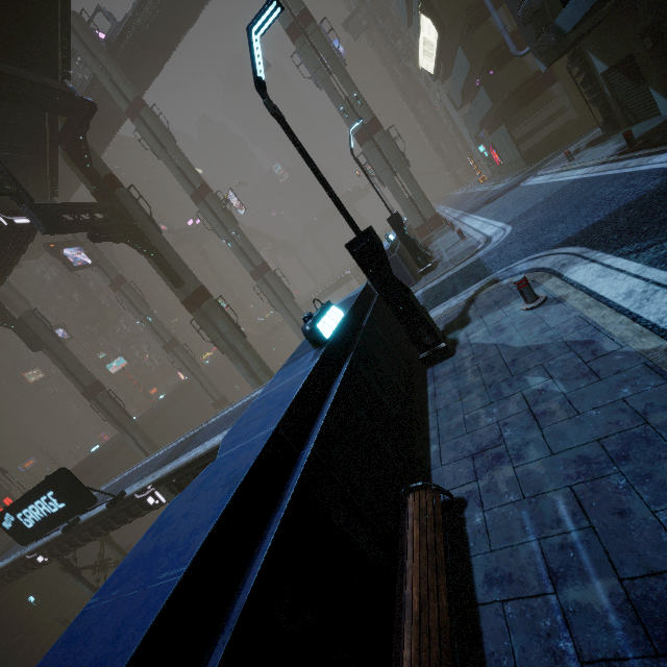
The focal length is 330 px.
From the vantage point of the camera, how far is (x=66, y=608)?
30.6 m

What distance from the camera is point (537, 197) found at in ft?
46.1

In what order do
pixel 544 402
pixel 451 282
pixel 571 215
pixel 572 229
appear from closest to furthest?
pixel 544 402, pixel 572 229, pixel 571 215, pixel 451 282

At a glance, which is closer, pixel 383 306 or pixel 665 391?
pixel 665 391

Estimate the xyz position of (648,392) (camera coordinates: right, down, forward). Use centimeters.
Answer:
(316, 59, 334)

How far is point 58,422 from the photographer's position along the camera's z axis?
77875 millimetres

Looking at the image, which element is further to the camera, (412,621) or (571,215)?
(571,215)

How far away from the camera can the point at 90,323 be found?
66938mm

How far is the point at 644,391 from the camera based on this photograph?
3.38 meters

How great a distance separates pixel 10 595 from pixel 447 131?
82484mm

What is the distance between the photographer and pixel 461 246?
15.5 m

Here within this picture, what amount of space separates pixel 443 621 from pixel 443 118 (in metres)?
69.8

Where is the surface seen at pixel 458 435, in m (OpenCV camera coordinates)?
(1.72, 1.40, 4.60)

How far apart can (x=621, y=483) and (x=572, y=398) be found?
124cm

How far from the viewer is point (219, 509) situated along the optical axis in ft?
7.63

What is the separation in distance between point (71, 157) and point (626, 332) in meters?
28.4

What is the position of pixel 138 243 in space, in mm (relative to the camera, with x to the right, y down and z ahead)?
(-12717, -5867, 21703)

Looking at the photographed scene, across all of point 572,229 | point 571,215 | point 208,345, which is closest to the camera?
point 572,229

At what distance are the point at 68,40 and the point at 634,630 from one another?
2995 centimetres

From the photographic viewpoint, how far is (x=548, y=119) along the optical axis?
23.1 metres

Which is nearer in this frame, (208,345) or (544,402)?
(544,402)

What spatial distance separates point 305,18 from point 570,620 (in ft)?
112

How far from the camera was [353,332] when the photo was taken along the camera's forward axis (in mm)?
5926
